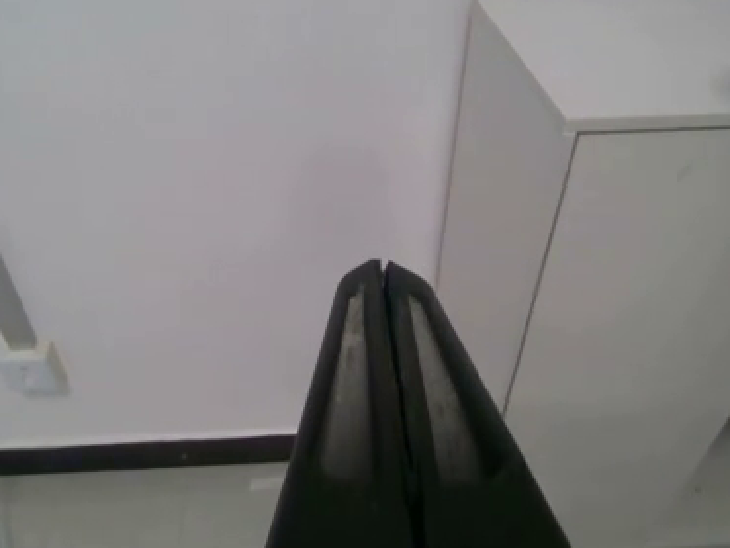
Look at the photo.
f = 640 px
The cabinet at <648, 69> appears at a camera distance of 46 cm.
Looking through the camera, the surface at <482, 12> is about 59 cm away.
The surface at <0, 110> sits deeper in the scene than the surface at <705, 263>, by 14 cm.
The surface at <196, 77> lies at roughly 64 cm from the camera.
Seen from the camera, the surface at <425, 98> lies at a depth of 68 cm.
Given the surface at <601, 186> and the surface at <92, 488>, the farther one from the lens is the surface at <92, 488>.
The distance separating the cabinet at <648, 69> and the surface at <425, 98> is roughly 26 cm.
